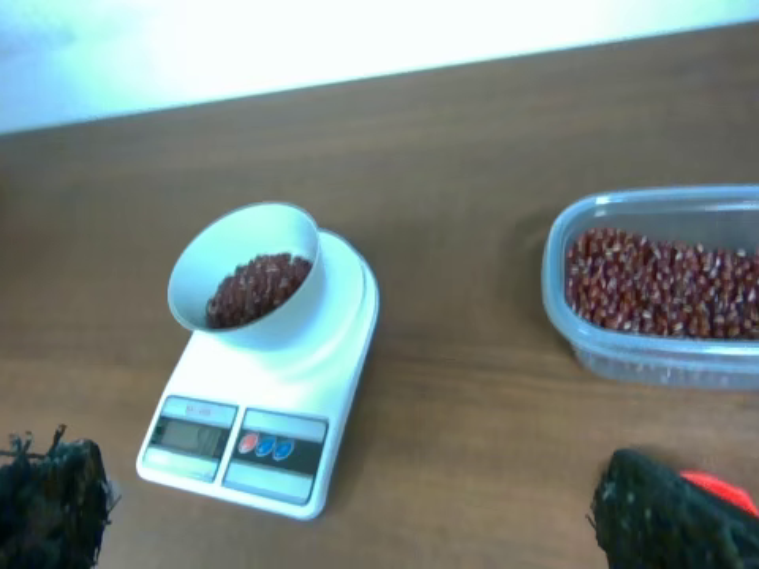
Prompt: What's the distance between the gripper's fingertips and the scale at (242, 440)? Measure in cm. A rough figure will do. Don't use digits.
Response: twenty-nine centimetres

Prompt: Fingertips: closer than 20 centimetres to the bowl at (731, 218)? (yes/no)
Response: no

